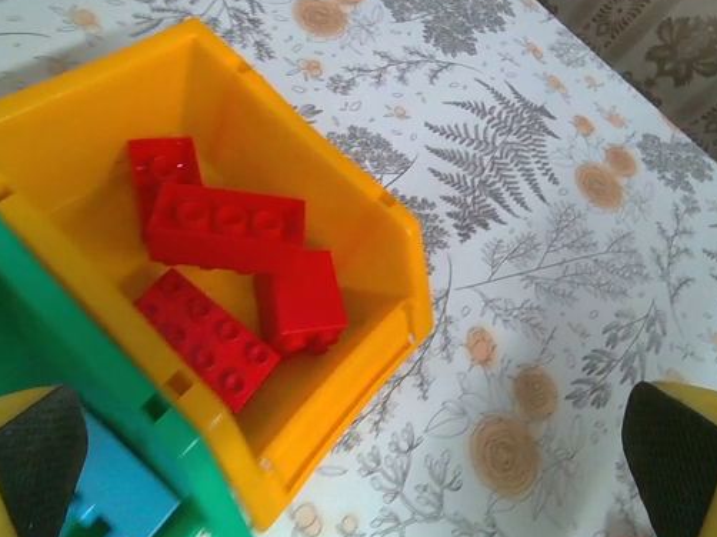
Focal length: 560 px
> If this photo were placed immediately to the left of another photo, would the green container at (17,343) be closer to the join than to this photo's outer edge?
no
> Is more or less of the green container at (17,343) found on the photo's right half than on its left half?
less
